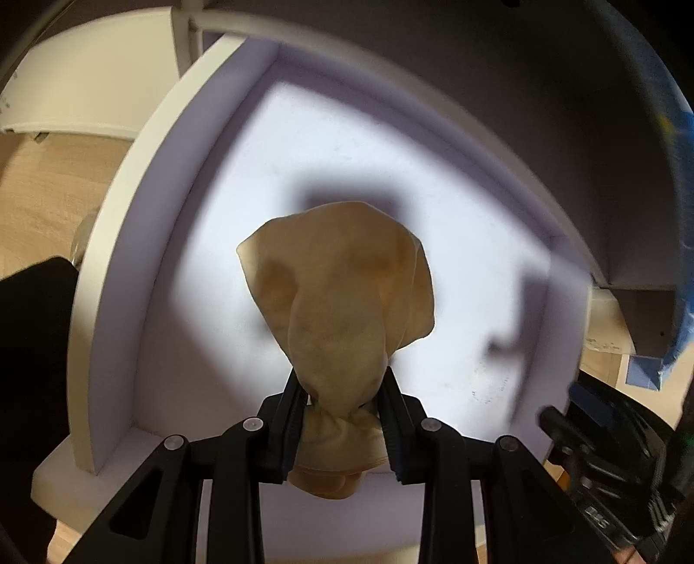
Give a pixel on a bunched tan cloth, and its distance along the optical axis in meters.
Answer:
[342,299], 0.083 meters

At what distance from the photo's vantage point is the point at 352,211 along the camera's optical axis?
0.287ft

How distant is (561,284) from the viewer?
0.249 m

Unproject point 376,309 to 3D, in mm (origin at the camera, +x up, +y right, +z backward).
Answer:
(-2, 11, -87)

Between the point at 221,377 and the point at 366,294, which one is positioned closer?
the point at 366,294

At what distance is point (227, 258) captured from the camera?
0.534ft

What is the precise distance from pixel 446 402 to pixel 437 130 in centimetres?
26.4

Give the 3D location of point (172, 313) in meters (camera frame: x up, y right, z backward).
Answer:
(-0.007, -0.111, -0.152)

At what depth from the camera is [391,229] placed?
0.090 meters

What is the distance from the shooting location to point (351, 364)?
0.086 m

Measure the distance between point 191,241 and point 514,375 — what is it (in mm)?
346

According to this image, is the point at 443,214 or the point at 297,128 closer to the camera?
the point at 297,128

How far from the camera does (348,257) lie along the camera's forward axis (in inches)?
3.35

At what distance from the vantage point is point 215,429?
6.42 inches

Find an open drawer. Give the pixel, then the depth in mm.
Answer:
(477, 268), 232 mm

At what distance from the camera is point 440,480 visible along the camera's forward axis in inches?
1.98

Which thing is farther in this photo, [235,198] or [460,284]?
[460,284]

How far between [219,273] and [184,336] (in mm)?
48

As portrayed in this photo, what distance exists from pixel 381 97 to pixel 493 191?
152 millimetres
